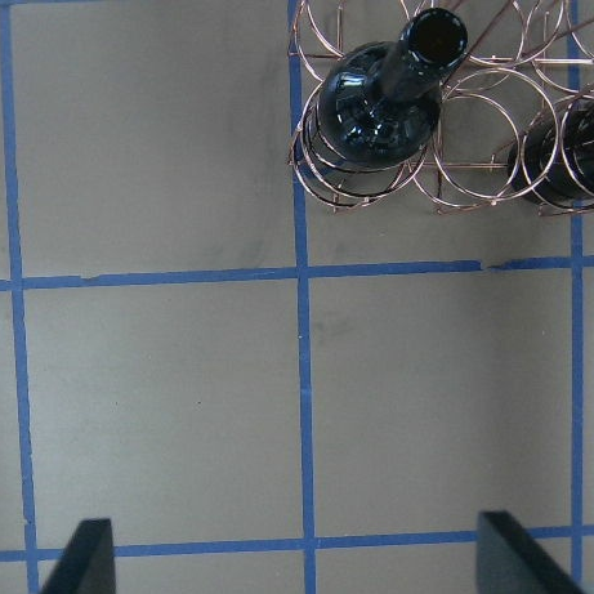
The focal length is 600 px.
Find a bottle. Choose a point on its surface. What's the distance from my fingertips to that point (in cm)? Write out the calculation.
Where the fingertips would meet: pixel (291, 529), depth ≈ 16.0 cm
Bottle: pixel (376, 115), depth ≈ 32.5 cm
Ahead = object depth - fingertip depth = 32.5 - 16.0 = 16.5 cm
Right of the fingertips ≈ 5.8 cm
Down from the fingertips ≈ -16.4 cm
Total distance = sqrt(ahead^2 + right^2 + down^2) = sqrt(16.5^2 + 5.8^2 + (-16.4)^2) = 24.0 cm
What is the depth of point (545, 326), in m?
0.516
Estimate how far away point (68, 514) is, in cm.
52.1
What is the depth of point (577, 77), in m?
0.503
